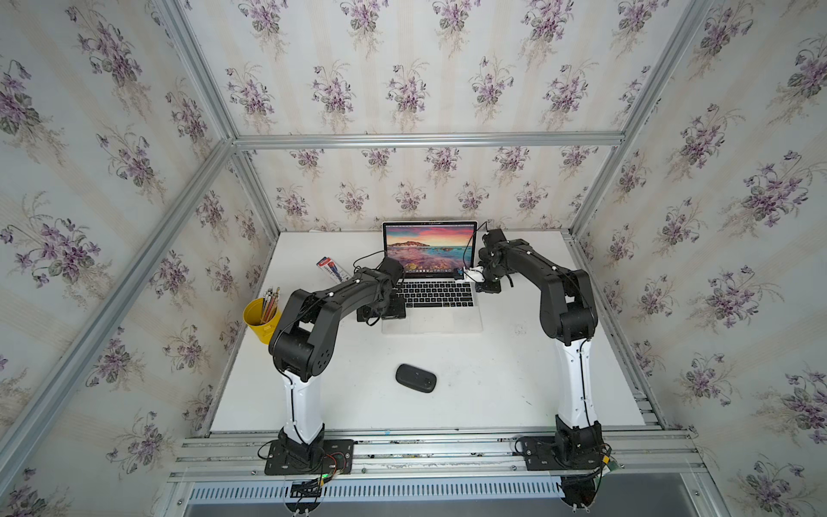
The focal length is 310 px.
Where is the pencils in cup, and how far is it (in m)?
(270, 301), 0.840 m
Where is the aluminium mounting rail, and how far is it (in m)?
(196, 459), 0.753 m
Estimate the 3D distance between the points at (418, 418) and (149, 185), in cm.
84.9
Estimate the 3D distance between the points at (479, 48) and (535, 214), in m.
0.628
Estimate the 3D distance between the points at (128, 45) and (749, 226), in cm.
133.5
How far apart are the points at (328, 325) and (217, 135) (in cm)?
74.5
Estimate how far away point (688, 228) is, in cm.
80.2
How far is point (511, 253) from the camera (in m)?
0.780
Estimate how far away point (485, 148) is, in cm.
103.5
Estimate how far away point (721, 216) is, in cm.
72.2
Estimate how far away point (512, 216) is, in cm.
123.9
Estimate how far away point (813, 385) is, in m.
0.567
